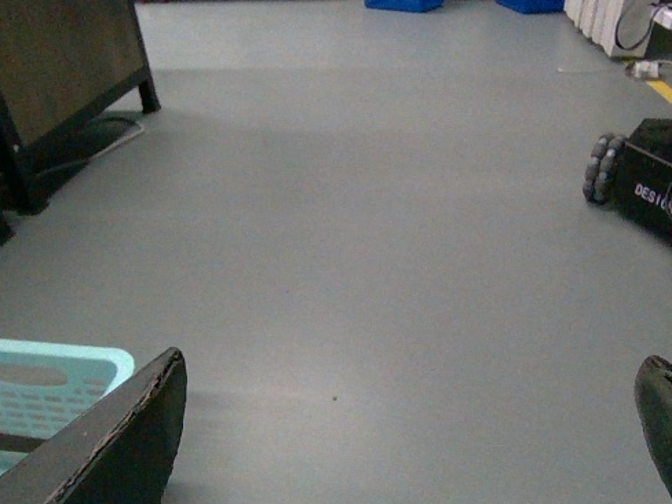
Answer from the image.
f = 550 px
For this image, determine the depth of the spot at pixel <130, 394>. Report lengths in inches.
3.3
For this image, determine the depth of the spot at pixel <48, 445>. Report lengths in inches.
3.0
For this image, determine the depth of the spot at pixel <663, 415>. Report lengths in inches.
3.5
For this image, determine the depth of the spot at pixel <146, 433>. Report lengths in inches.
3.3
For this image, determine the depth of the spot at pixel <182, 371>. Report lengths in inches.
3.9
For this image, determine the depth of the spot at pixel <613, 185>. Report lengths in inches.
42.6
